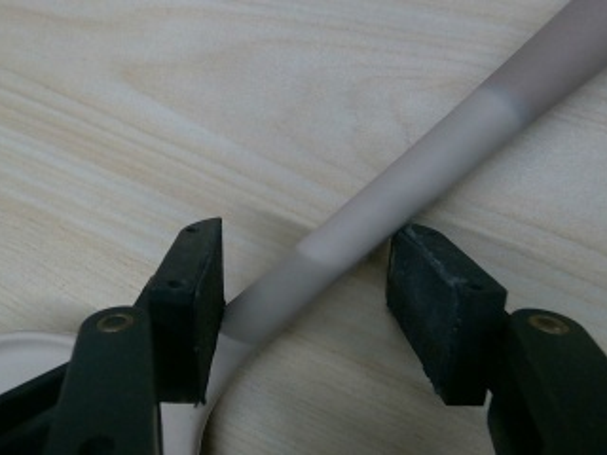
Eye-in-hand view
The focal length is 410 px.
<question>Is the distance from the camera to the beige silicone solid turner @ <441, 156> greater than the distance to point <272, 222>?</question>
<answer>No</answer>
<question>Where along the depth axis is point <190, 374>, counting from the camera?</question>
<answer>6.9 centimetres</answer>
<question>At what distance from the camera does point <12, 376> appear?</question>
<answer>10.3 centimetres</answer>
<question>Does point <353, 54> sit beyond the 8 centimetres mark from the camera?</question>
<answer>Yes</answer>
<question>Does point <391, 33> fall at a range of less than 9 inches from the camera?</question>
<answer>Yes</answer>
